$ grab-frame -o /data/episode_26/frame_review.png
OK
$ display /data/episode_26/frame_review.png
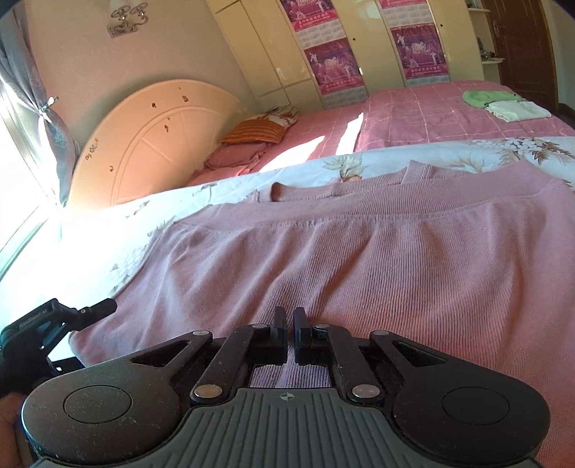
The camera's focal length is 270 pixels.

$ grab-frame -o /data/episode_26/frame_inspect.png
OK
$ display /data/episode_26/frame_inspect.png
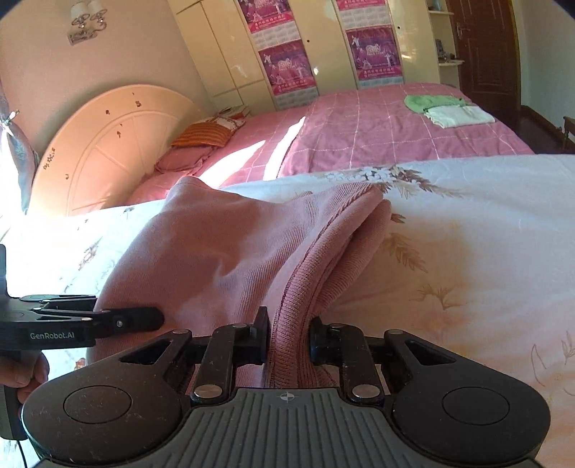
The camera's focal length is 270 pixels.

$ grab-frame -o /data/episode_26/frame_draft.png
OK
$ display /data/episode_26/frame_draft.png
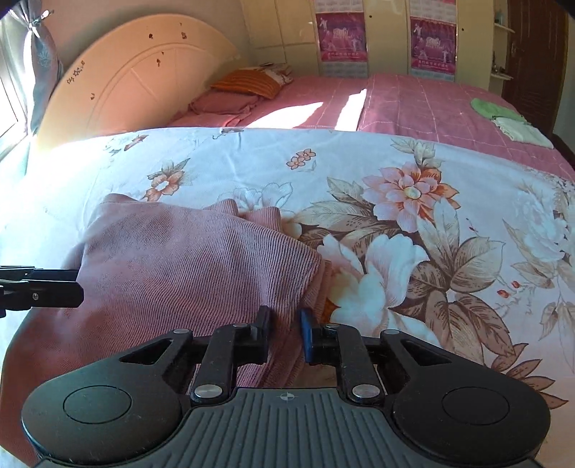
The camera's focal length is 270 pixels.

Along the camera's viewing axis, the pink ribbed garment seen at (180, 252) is 16 centimetres out.
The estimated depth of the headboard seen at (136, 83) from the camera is 91 centimetres.
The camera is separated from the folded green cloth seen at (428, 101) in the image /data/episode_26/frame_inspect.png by 102 centimetres.
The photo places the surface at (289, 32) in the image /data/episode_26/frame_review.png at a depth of 165 centimetres.
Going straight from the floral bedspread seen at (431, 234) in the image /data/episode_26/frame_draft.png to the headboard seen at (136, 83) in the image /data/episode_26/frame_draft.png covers 131 centimetres.
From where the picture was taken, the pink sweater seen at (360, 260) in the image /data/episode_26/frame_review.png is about 19 centimetres away.
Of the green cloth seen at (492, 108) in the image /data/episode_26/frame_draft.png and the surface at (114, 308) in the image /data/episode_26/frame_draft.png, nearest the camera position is the surface at (114, 308) in the image /data/episode_26/frame_draft.png.
